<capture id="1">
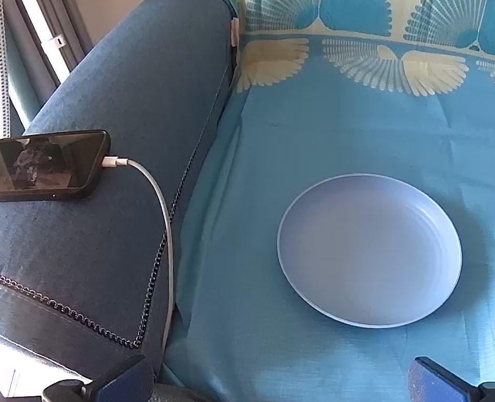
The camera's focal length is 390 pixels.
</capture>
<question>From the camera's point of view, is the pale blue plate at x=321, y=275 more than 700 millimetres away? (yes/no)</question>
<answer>no</answer>
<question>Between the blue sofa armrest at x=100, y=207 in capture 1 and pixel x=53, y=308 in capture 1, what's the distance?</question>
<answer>94 millimetres</answer>
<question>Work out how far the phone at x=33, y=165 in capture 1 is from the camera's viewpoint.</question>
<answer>321 millimetres</answer>
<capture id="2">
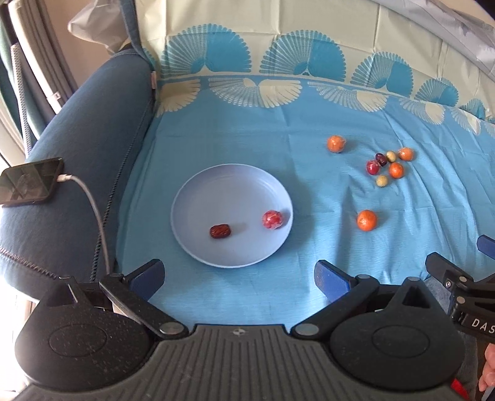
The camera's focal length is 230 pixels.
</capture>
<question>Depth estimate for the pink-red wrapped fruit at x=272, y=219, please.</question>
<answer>345 millimetres</answer>
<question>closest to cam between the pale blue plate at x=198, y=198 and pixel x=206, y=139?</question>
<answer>the pale blue plate at x=198, y=198</answer>
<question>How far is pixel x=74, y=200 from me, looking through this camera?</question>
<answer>265 millimetres</answer>
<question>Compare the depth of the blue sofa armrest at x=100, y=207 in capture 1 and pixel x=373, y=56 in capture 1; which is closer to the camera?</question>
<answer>the blue sofa armrest at x=100, y=207 in capture 1</answer>
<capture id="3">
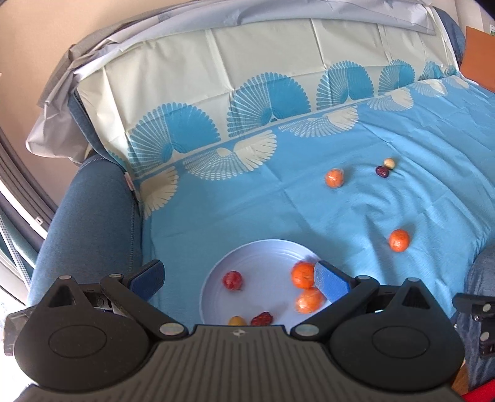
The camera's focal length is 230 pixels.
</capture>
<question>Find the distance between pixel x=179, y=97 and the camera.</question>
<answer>538 millimetres</answer>
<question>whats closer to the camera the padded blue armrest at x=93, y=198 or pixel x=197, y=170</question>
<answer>the padded blue armrest at x=93, y=198</answer>
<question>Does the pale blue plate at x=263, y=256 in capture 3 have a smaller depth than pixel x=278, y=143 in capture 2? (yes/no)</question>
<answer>yes</answer>
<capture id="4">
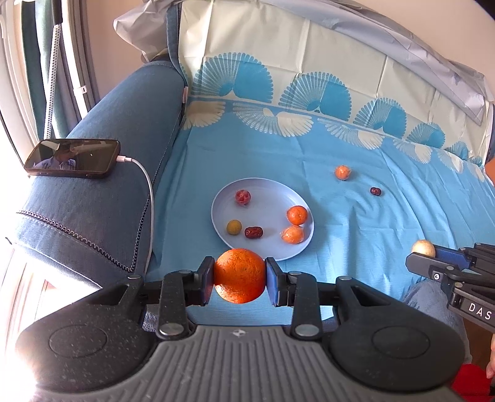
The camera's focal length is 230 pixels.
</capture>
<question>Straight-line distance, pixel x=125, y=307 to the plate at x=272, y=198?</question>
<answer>421 millimetres</answer>
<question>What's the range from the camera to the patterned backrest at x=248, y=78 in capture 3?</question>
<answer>560 millimetres</answer>
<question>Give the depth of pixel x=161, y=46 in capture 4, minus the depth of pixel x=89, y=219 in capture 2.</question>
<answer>307 millimetres</answer>
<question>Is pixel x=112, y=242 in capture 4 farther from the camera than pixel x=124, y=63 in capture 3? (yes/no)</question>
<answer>no</answer>
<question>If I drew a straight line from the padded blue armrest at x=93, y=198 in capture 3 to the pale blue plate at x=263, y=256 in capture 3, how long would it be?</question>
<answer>369 millimetres</answer>
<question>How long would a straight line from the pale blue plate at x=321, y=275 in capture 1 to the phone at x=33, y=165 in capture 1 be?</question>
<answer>299 millimetres</answer>
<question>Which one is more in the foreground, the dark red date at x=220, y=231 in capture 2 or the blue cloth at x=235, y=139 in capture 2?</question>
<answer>the dark red date</answer>
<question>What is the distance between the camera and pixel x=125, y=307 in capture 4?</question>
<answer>67 millimetres</answer>
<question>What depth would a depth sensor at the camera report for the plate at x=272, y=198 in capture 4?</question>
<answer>471 millimetres</answer>
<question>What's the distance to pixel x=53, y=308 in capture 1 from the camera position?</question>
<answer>258 millimetres</answer>
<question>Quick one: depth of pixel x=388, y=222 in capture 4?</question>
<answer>473 millimetres</answer>
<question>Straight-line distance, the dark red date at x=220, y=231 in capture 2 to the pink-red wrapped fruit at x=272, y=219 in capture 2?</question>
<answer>80 millimetres</answer>
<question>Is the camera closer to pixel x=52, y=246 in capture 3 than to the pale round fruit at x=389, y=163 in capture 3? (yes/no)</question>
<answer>yes</answer>
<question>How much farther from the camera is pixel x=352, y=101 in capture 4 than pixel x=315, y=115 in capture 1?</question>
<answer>119 millimetres</answer>
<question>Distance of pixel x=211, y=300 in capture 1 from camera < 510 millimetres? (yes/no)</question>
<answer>yes</answer>
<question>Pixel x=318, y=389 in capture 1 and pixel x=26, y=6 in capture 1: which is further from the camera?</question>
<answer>pixel x=26, y=6 in capture 1</answer>
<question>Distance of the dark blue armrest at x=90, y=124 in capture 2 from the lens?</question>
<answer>334 millimetres</answer>
